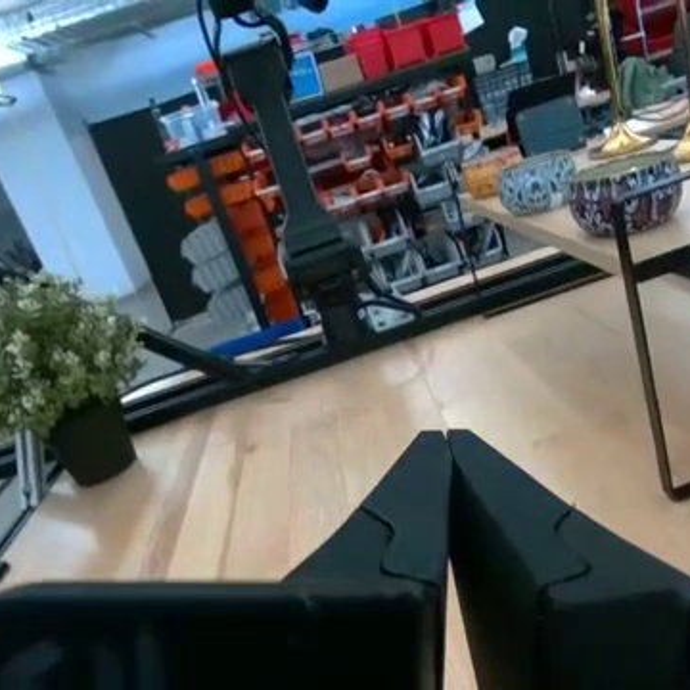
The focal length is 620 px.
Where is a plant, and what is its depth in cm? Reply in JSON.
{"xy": [41, 345], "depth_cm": 56.1}
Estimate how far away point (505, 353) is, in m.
0.631
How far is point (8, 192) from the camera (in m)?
4.813
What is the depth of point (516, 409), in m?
0.518
